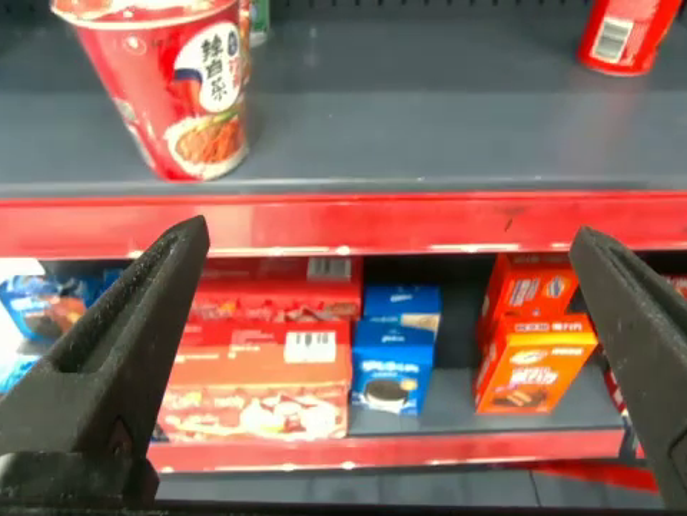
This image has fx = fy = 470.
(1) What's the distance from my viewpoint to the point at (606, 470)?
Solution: Approx. 95.8 cm
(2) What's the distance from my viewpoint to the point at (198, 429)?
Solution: Approx. 58.4 cm
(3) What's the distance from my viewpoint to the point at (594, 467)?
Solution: Approx. 95.0 cm
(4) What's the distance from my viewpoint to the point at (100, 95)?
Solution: Approx. 40.0 cm
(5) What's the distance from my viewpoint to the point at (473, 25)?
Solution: Approx. 49.6 cm
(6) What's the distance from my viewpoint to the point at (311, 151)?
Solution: Approx. 34.1 cm
